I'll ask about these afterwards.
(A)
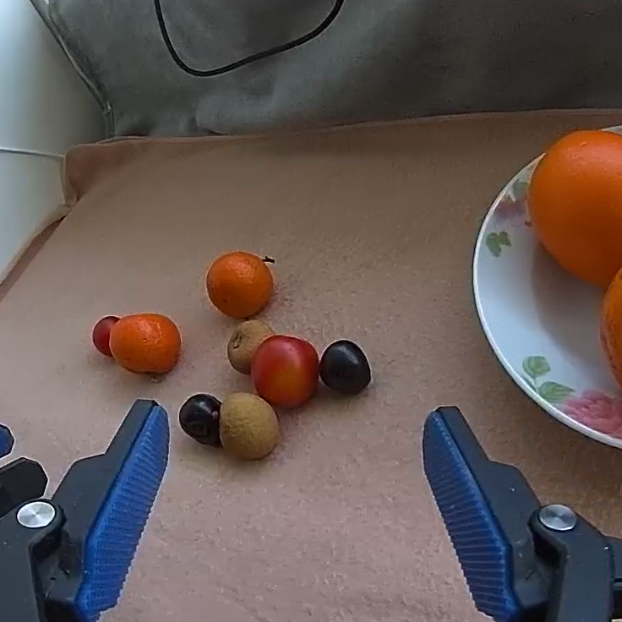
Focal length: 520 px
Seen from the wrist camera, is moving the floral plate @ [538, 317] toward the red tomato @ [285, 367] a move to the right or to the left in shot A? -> left
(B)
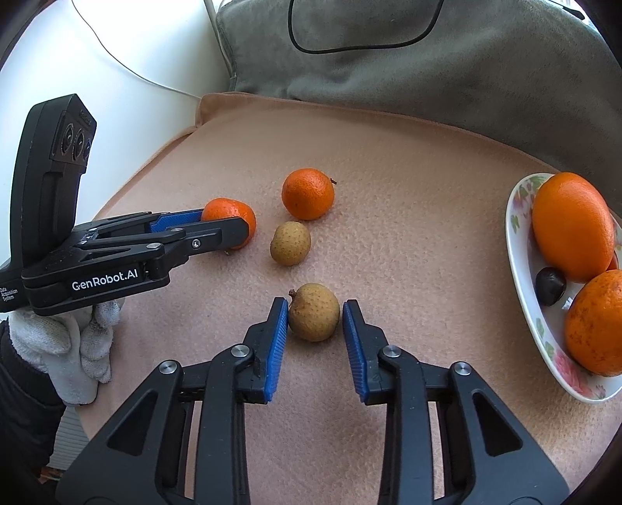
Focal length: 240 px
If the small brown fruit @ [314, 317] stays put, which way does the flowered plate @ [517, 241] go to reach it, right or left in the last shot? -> left
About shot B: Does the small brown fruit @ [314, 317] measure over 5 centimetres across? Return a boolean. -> false
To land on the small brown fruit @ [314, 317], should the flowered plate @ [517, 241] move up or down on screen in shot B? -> down
